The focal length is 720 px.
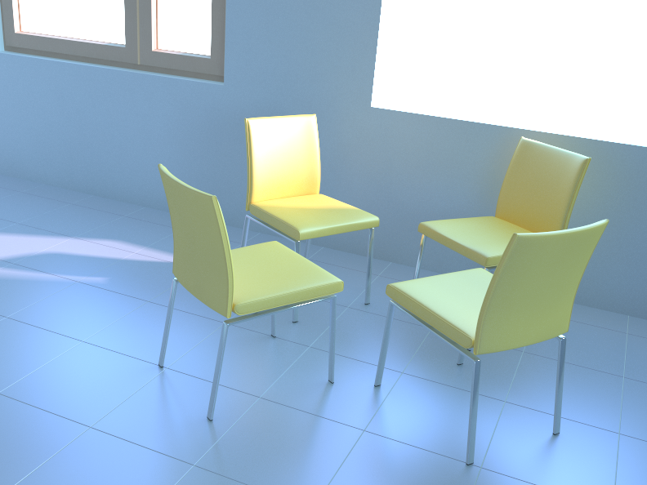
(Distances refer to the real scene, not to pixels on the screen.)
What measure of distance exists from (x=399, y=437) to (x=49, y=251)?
1917 millimetres

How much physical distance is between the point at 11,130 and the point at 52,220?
33.8 inches

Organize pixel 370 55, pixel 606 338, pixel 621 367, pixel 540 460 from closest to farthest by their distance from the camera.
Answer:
pixel 540 460, pixel 621 367, pixel 606 338, pixel 370 55

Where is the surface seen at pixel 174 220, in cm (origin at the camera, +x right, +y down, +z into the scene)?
(-45, -7, 219)

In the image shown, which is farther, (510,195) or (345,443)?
(510,195)

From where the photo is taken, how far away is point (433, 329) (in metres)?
2.12

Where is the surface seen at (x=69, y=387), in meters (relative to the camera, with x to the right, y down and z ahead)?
(-0.80, 0.46, 2.25)

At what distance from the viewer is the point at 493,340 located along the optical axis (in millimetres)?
1972

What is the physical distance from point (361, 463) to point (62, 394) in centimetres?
95

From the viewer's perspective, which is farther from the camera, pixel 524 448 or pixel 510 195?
pixel 510 195

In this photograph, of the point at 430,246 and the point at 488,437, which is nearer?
the point at 488,437

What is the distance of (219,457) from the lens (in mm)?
1986

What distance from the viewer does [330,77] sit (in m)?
3.31

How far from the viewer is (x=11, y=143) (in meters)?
4.19

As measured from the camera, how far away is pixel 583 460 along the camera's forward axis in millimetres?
2119

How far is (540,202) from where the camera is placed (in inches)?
112

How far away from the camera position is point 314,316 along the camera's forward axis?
2858 millimetres

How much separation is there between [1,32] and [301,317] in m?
2.57

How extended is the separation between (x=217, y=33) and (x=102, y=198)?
116 centimetres

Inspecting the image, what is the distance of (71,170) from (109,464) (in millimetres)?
2522

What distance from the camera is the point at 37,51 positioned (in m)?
4.01

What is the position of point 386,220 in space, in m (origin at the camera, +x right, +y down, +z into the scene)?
(0.30, -0.10, 3.41)

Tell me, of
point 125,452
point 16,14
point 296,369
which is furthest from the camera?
point 16,14
